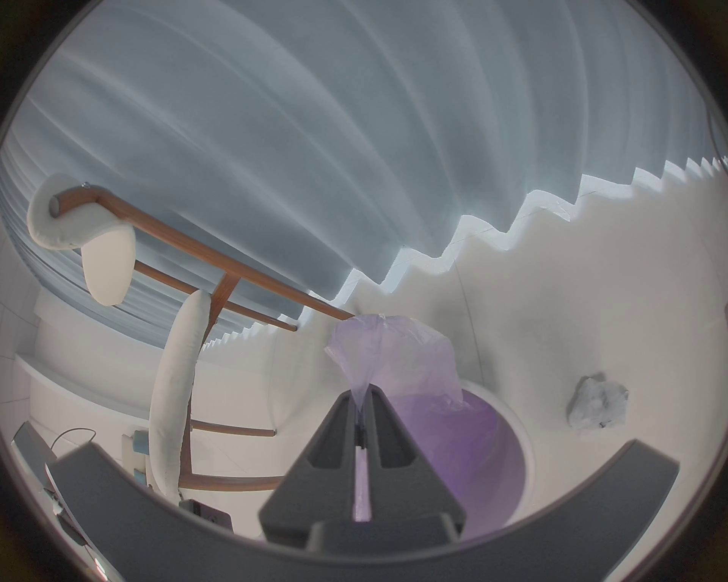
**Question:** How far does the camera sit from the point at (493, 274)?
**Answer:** 16.3 inches

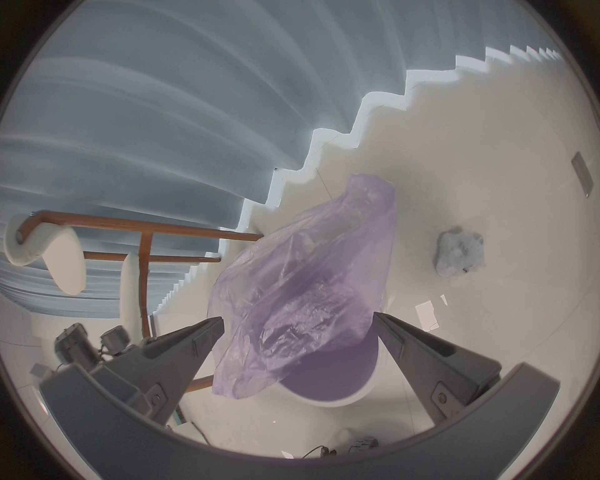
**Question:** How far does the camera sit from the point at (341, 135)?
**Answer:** 17.8 inches

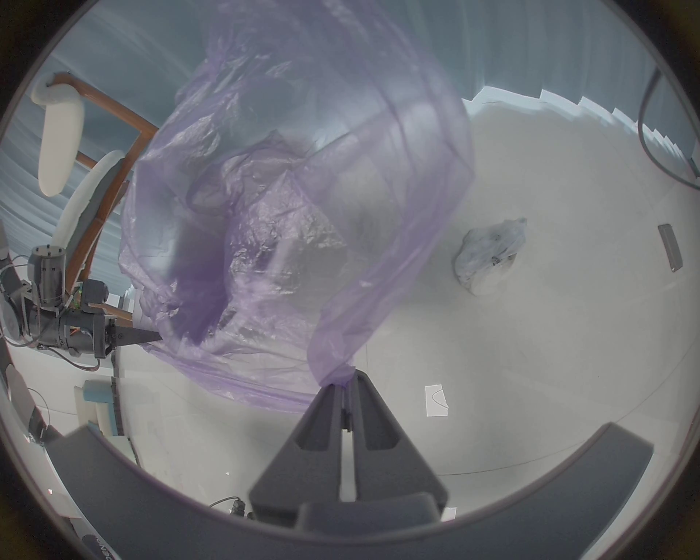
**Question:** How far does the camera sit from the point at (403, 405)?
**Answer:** 9.7 inches

